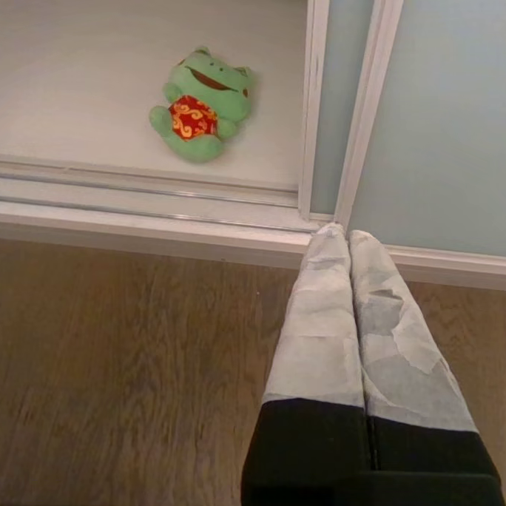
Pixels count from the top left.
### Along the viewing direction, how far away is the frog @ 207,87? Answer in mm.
Looks like 704 millimeters.

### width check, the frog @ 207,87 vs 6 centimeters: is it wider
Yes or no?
yes

